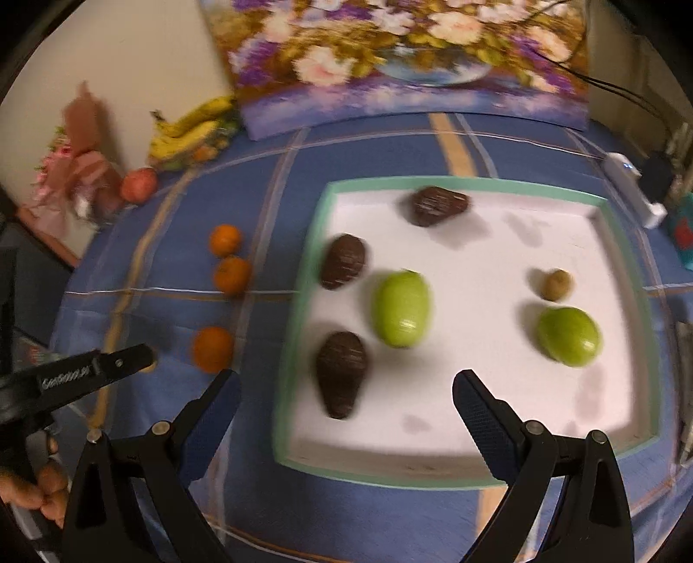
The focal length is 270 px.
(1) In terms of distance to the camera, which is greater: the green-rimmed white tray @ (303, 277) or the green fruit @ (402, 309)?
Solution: It's the green-rimmed white tray.
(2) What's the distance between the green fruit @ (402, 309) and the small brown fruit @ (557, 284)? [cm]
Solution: They're about 12.3 cm apart.
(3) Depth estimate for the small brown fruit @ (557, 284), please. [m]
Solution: Close to 0.149 m.
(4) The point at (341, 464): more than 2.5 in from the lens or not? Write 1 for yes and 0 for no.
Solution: 1
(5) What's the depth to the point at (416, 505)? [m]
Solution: Close to 0.130 m.
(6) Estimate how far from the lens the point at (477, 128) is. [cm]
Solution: Around 27.5 cm.
